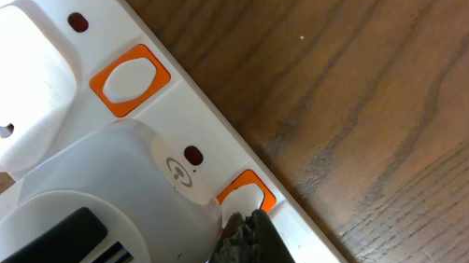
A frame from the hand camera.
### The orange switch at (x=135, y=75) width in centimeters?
2.2 cm

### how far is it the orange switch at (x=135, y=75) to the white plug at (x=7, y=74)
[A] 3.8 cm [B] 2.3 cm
A

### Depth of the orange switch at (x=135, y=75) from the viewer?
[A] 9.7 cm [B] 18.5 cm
A

